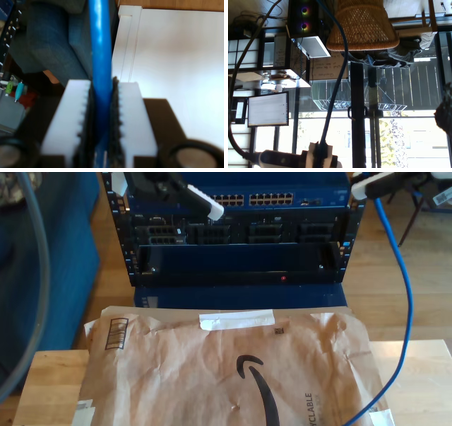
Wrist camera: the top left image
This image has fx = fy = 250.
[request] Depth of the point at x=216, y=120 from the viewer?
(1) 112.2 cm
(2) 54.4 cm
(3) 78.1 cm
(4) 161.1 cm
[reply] (4)
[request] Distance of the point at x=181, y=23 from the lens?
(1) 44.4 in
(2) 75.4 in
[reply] (2)
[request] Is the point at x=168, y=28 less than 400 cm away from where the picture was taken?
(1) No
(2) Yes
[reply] (2)
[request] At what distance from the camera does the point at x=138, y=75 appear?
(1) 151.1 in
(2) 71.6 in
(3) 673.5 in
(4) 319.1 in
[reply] (2)
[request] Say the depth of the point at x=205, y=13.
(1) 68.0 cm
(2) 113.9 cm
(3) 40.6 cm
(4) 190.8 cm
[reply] (4)
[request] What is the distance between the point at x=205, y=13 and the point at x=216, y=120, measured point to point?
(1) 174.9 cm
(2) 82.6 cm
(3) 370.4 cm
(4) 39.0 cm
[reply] (2)
